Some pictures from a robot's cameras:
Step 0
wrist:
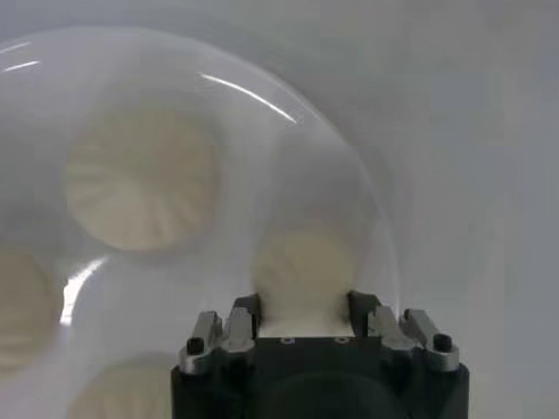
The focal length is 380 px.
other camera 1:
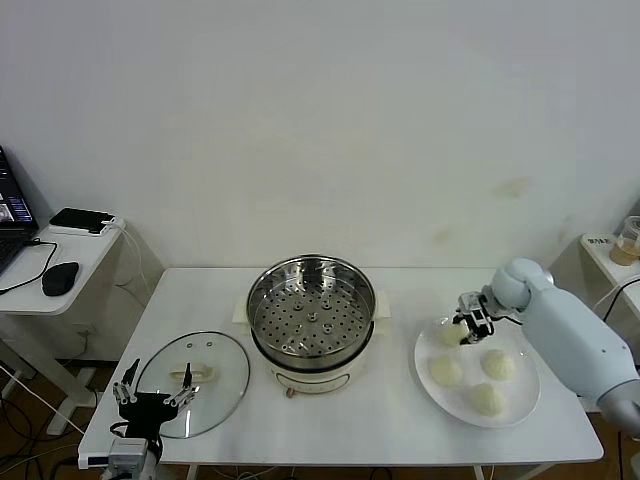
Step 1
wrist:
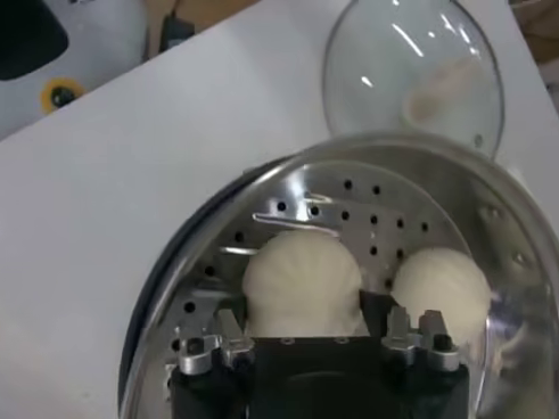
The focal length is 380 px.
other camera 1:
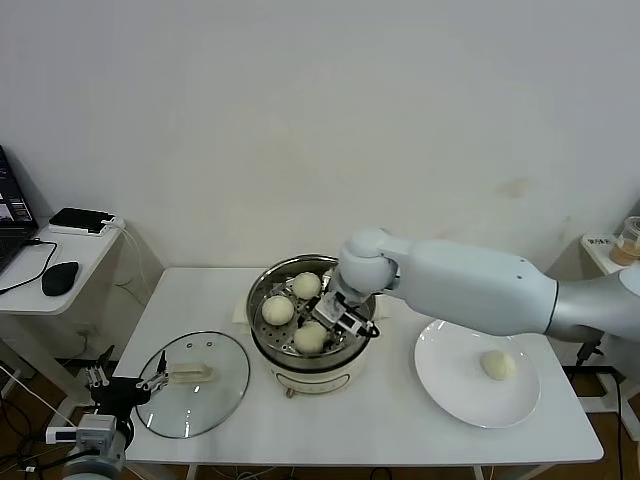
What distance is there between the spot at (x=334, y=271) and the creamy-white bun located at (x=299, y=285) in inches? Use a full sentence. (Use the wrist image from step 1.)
The spot at (x=334, y=271) and the creamy-white bun located at (x=299, y=285) sit about 0.9 inches from each other.

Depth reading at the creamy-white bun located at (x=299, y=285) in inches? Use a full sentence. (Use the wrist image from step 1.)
The camera sees the creamy-white bun located at (x=299, y=285) at a depth of 8.6 inches.

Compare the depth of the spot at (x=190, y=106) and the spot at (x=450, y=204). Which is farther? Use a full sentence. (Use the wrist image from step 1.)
Comparing how far the spot at (x=190, y=106) and the spot at (x=450, y=204) are from the camera, the farther is the spot at (x=190, y=106).

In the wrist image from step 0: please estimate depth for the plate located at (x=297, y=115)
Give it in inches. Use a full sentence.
The plate located at (x=297, y=115) appears at a camera distance of 8.9 inches.

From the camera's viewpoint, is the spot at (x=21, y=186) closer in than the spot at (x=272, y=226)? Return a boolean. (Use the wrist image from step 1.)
False

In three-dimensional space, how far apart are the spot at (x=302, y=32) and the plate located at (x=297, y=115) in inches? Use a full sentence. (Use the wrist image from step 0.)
The direct distance between the spot at (x=302, y=32) and the plate located at (x=297, y=115) works out to 2.5 inches.

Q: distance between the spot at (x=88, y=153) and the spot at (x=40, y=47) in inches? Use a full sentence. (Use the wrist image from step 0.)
As the crow flies, the spot at (x=88, y=153) to the spot at (x=40, y=47) is 2.2 inches.

